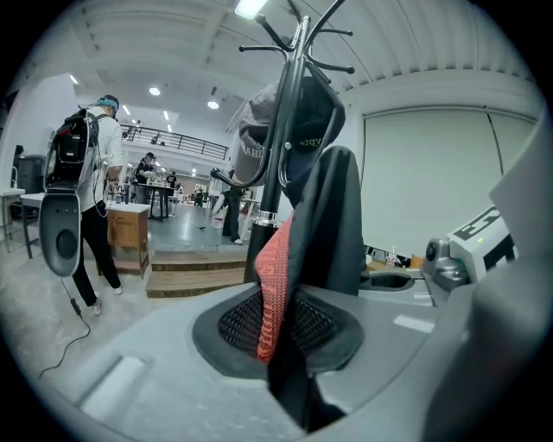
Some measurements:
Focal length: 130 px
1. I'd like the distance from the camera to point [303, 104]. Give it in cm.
19 cm
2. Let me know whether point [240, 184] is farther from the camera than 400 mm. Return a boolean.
false
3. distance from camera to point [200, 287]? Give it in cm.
113 cm
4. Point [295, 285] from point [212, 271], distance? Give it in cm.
169 cm
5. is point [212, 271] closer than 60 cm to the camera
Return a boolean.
false
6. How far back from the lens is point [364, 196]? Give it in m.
1.49 m
